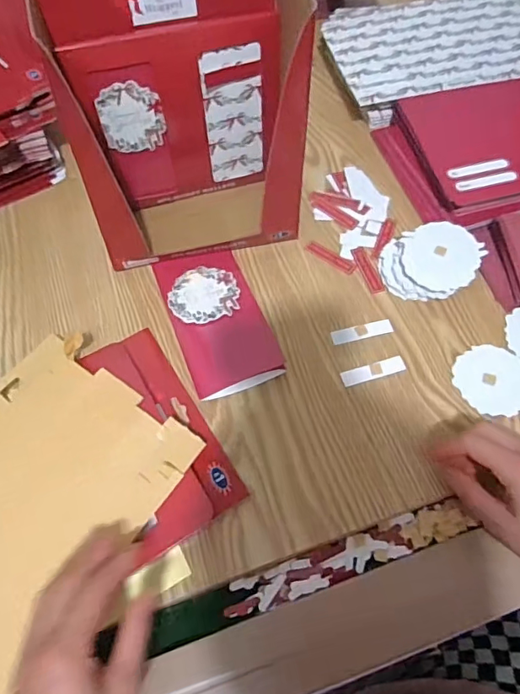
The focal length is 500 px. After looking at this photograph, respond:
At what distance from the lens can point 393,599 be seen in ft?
1.971

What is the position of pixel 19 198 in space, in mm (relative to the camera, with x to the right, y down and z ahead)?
(-274, -172, 570)

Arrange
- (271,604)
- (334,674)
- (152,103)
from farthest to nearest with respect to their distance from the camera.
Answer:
(334,674) → (152,103) → (271,604)

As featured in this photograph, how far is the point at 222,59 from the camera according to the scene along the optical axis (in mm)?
433

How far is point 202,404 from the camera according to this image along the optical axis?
44.6 centimetres

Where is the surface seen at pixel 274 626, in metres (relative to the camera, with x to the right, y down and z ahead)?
(0.017, 0.324, 0.600)

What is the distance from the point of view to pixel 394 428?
0.432m

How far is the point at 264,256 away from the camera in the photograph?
1.729 feet

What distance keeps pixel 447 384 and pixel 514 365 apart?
0.210ft

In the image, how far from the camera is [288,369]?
0.461 m

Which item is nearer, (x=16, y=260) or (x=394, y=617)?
(x=16, y=260)

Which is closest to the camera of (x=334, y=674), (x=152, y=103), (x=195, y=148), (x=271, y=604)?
(x=271, y=604)

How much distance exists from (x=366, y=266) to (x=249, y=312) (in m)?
0.135

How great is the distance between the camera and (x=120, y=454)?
0.408 metres

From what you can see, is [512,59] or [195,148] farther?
[512,59]

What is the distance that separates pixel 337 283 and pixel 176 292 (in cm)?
16.2

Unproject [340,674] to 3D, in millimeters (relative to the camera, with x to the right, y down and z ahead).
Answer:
(92, 368, 584)

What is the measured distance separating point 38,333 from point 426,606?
52.0 cm

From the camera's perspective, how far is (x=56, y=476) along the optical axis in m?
0.409

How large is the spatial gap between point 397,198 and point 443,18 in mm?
279

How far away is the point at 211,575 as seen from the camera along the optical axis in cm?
37.9

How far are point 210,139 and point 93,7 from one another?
5.96 inches

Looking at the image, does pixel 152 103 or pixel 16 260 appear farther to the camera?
pixel 16 260
